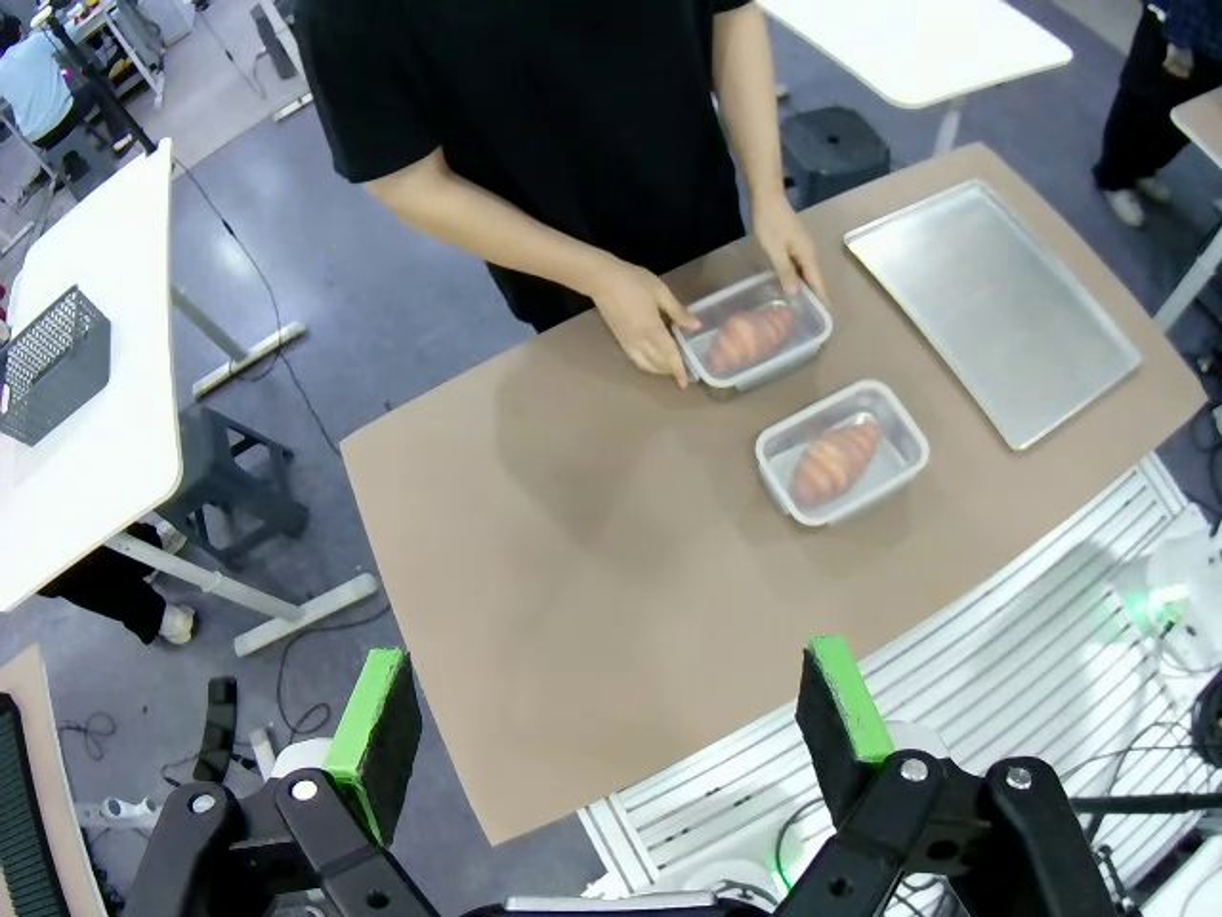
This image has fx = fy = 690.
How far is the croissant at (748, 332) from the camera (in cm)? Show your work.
Physical size ≈ 6.8 cm
Endpoints: (739, 314), (762, 360)
Size in pixels = sqrt((762 - 739)^2 + (360 - 314)^2) = 51 px
Depth = focal length * physical size / size in pixels = 690 * 6.8 / 51 = 92.0 cm
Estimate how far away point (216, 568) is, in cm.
192.0
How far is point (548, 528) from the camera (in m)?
0.859
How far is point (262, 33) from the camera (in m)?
2.903
